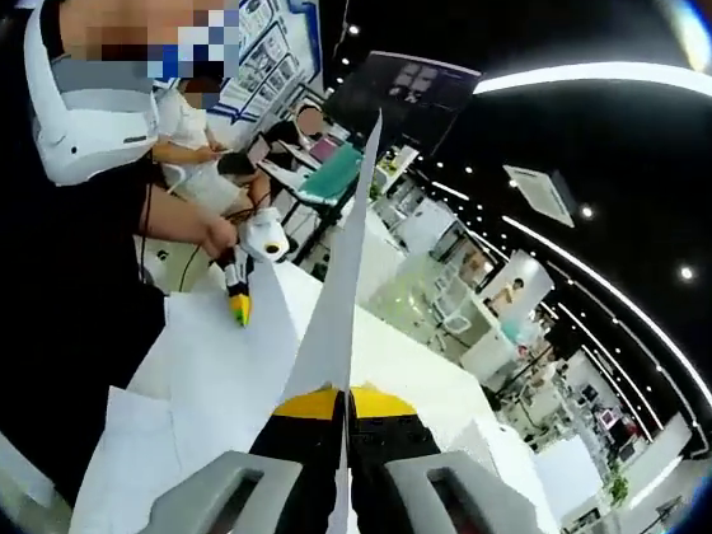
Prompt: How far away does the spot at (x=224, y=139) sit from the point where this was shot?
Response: 3.05 metres

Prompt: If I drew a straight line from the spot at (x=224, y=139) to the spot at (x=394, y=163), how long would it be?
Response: 2.42 metres

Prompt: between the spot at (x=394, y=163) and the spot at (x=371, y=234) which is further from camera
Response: the spot at (x=394, y=163)

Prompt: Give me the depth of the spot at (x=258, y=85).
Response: 2.71 metres

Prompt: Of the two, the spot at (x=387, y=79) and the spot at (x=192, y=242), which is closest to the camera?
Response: the spot at (x=192, y=242)

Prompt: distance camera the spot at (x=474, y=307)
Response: 3.71 metres

